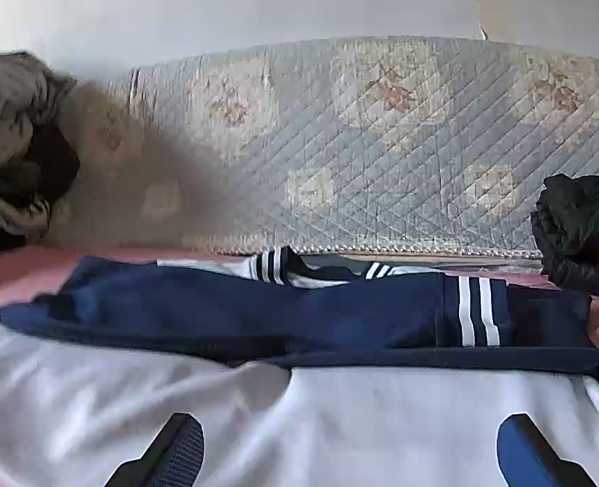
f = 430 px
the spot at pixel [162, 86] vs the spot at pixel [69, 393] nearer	The spot at pixel [69, 393].
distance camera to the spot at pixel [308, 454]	8 inches.
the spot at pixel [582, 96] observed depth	23 inches.
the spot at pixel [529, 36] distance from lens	26 inches.
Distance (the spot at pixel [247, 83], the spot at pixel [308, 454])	27 inches.
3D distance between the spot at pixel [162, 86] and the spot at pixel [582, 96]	31 inches.
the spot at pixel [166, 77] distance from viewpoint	32 inches.
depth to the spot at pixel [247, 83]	30 inches.
